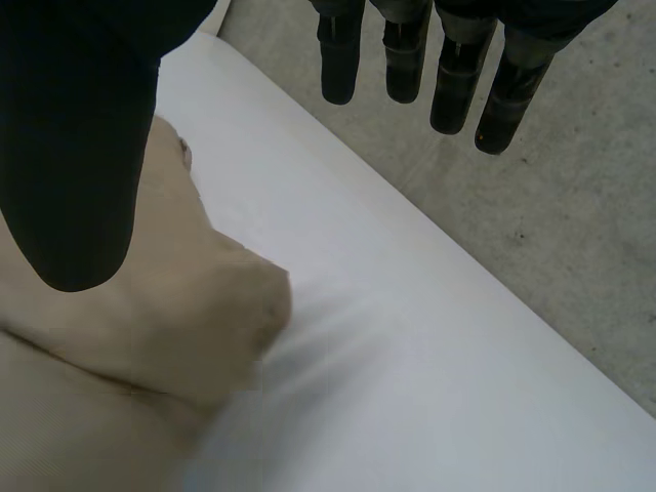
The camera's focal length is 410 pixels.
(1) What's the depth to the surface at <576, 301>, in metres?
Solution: about 0.597 metres
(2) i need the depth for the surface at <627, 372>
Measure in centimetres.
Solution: about 57.2 centimetres
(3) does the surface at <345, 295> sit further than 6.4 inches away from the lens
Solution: yes
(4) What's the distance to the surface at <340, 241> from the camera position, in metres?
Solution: about 0.460 metres
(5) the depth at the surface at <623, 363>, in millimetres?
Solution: about 574 millimetres
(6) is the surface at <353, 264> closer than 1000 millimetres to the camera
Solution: yes
